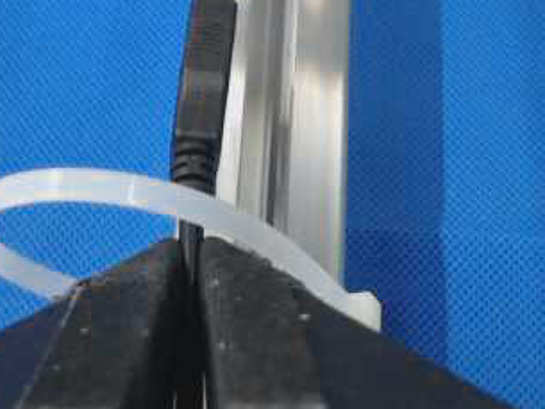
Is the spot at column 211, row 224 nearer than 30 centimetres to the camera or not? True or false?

True.

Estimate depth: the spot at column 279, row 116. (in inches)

Maybe 8.4 inches.

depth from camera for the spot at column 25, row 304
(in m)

Roughly 0.220 metres from the viewpoint.

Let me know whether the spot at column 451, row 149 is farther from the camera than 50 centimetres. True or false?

False.

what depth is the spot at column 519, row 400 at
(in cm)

Depth: 21.7 centimetres.

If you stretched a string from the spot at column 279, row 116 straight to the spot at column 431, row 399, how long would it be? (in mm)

Somewhere around 129 millimetres.

